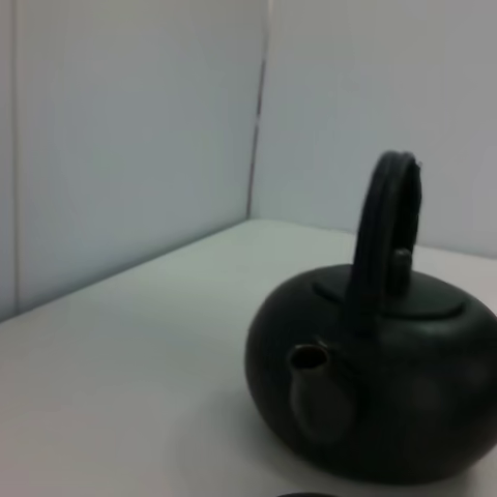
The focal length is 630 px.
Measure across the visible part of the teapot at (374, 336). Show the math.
Real span ≈ 12.1 cm
Opposite edges: (253, 399), (464, 291)
Span in pixels = √((464 - 253)² + (399 - 291)²) = 237 px
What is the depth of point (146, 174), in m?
0.626
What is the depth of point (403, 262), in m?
0.315
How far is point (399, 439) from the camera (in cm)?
28.3
